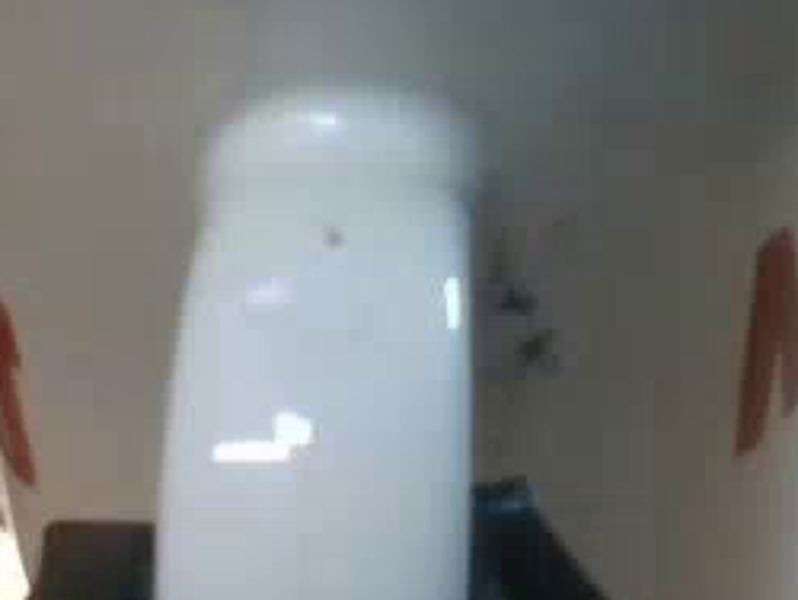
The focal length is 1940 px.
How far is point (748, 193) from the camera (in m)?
0.14
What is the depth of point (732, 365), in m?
0.16
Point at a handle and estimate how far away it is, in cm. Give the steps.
Pixel: (320, 406)
Edges: (162, 513), (468, 521)
Size in pixels = sqrt((468 - 162)^2 + (521 - 513)^2) = 306 px
True size ≈ 1.6 cm
Distance = focal length * true size / size in pixels = 1940 * 1.6 / 306 = 10.1 cm
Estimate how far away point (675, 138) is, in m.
0.13
